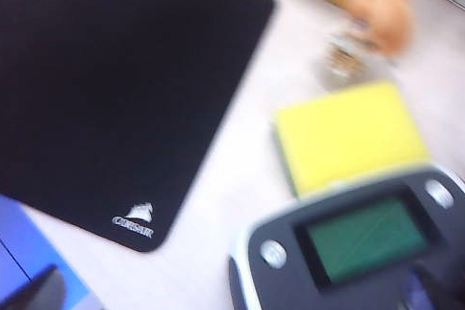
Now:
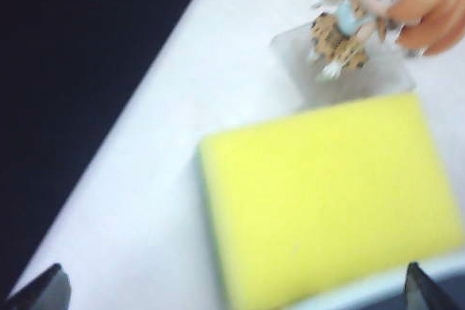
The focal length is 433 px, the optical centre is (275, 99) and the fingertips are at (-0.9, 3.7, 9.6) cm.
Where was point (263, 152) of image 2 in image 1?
[306, 114]
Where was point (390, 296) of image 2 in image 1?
[381, 176]
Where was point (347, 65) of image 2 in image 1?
[350, 69]
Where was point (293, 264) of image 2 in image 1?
[329, 167]
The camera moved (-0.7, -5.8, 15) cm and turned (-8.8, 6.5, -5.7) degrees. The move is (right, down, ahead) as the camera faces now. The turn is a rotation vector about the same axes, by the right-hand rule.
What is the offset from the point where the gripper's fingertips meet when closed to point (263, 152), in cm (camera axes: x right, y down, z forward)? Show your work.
Same point in image 1: (306, 114)
Lens distortion: small
With the camera's turn undone = (306, 114) rotated by (8.8, -6.5, 5.7) degrees = (259, 48)
Parallax in y = 48 - 152 = -104 px
Pixels from centre = 48 - 99 = -51 px
Depth = (focal length * move down - pixels from centre * move ahead) / parallax = (433 * (-5.8) - (-51) * 15) / (-104) = (-2511.4 - (-765)) / (-104) = -1746.4 / (-104) = 16.8 cm
Right of the camera = (x - centre x) * depth / focal length = (263 - 275) * 16.8 / 433 = -0.5 cm
Down from the camera = (y - centre y) * depth / focal length = (152 - 99) * 16.8 / 433 = 2.1 cm
Offset = (right, down, depth) - fingertips = (-0.5, 2.1, 16.8) - (-0.9, 3.7, 9.6) = (0.4, -1.6, 7.2) cm
Between the fingers? no
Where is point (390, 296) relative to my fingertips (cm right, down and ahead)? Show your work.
Same point in image 1: (381, 176)
Lens distortion: small
With the camera's turn undone = (381, 176) rotated by (8.8, -6.5, 5.7) degrees = (324, 115)
Parallax in y = 115 - 296 = -181 px
Pixels from centre = 115 - 99 = 16 px
Depth = (focal length * move down - pixels from centre * move ahead) / parallax = (433 * (-5.8) - 16 * 15) / (-181) = (-2511.4 - 240) / (-181) = -2751.4 / (-181) = 15.2 cm
Right of the camera = (x - centre x) * depth / focal length = (390 - 275) * 15.2 / 433 = 4.0 cm
Down from the camera = (y - centre y) * depth / focal length = (296 - 99) * 15.2 / 433 = 6.9 cm
Offset = (right, down, depth) - fingertips = (4.0, 6.9, 15.2) - (-0.9, 3.7, 9.6) = (4.9, 3.2, 5.6) cm
Between the fingers? no
